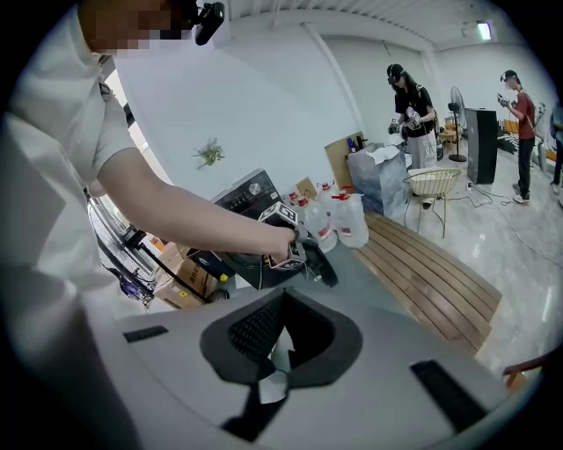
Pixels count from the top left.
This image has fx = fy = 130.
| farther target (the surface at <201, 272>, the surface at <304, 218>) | surface at <201, 272> |
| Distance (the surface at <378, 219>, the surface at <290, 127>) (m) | 1.42 |
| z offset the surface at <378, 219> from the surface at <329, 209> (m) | 0.27 |
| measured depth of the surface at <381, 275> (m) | 0.82 |
